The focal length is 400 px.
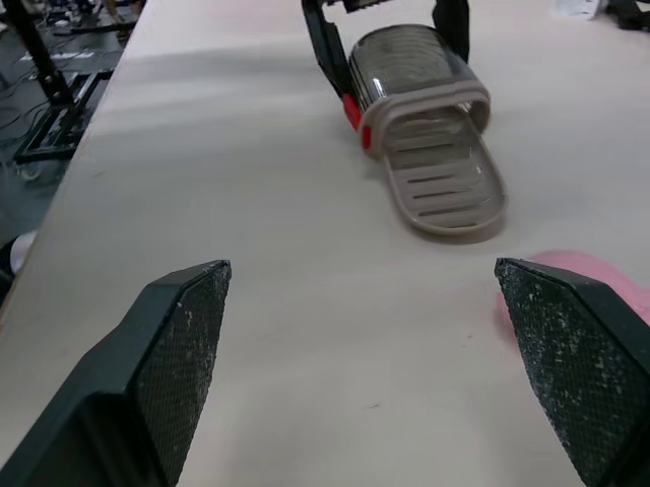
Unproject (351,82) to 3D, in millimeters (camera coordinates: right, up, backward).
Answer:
(15, 96, -234)

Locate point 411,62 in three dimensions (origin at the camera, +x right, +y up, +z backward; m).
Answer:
(0.047, 0.101, -0.219)

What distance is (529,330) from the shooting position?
0.284 ft

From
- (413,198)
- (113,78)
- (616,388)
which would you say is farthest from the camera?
(113,78)

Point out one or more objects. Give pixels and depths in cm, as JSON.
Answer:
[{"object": "case", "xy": [415, 70], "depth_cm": 21.5}]

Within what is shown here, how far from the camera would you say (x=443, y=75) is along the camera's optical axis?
211mm

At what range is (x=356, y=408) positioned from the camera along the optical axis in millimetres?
130

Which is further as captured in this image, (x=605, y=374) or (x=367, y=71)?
(x=367, y=71)

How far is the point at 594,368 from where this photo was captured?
0.07 m

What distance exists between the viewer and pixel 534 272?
0.284ft

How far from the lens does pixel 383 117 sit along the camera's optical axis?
208mm

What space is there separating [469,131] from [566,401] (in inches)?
7.04

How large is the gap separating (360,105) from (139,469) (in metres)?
0.21

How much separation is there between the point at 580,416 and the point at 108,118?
34.8 centimetres

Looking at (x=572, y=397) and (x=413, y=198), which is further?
(x=413, y=198)

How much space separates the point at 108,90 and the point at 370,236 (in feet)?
0.94

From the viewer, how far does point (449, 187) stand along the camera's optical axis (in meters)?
0.20

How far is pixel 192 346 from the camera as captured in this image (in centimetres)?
7.4
